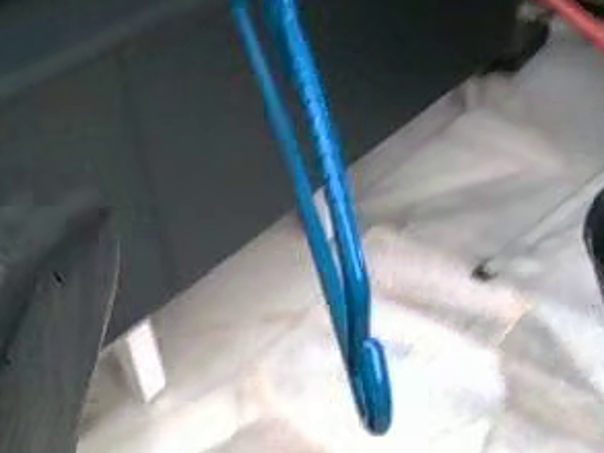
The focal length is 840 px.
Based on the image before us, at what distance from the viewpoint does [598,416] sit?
1047 millimetres

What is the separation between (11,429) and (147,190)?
2.637 feet

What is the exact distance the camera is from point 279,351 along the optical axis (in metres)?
1.180

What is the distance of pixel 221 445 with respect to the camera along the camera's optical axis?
106.2 cm

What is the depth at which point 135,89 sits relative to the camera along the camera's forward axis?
2.614 ft

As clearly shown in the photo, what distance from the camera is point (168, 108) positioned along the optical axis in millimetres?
833

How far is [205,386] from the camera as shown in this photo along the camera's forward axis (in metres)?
1.141

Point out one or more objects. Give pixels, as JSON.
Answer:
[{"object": "blue hanger", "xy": [310, 151]}]

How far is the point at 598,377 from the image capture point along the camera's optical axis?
1.095 metres

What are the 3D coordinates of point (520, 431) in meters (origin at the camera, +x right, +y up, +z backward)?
(0.271, -0.253, -1.041)

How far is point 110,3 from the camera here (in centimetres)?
81.8

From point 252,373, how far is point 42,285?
3.588 ft

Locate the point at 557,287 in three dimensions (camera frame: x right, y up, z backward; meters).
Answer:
(0.379, -0.089, -1.232)

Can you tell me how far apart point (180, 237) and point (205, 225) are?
0.113 ft
